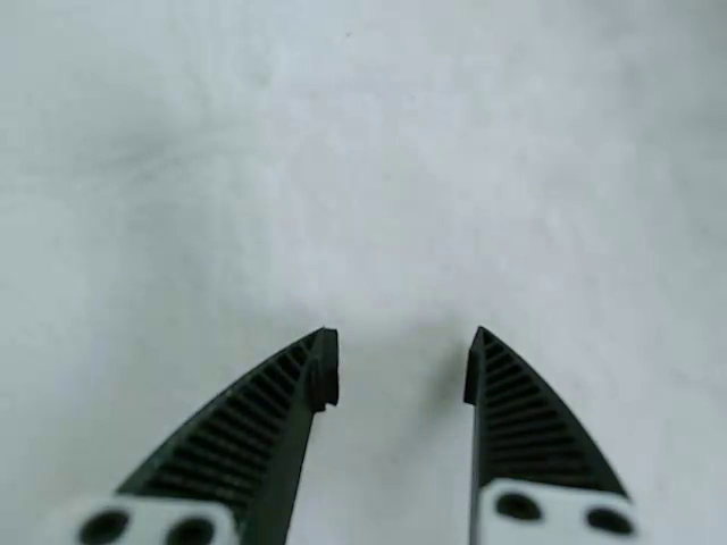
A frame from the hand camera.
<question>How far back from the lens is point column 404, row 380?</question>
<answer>14 cm</answer>
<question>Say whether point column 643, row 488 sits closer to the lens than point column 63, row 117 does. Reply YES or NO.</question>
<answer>YES</answer>
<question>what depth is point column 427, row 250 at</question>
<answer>14 cm</answer>
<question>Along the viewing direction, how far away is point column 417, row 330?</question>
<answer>14 cm</answer>
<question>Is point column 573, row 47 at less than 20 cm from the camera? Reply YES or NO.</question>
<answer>YES</answer>
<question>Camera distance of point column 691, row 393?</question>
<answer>12 cm</answer>
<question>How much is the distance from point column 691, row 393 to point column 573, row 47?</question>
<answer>9 cm</answer>
